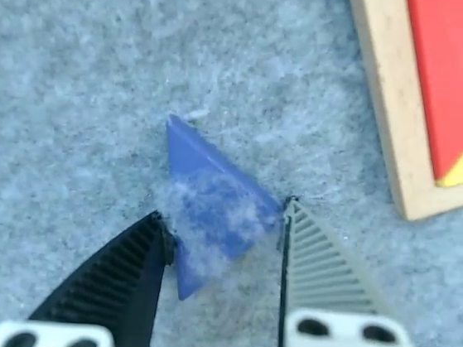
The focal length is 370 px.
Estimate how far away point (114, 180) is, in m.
0.11
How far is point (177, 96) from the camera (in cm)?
10.2
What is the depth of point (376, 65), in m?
0.09
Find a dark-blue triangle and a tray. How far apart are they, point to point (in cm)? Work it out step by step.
Dark-blue triangle: pixel (214, 203), depth ≈ 10.7 cm
Tray: pixel (380, 103), depth ≈ 9.6 cm
Difference in the image plane ≈ 5.0 cm
Depth difference = 10.7 - 9.6 = 1.1 cm
Distance = sqrt(difference in the image plane^2 + depth difference^2) = sqrt(5.0^2 + 1.1^2) = 5.1 cm
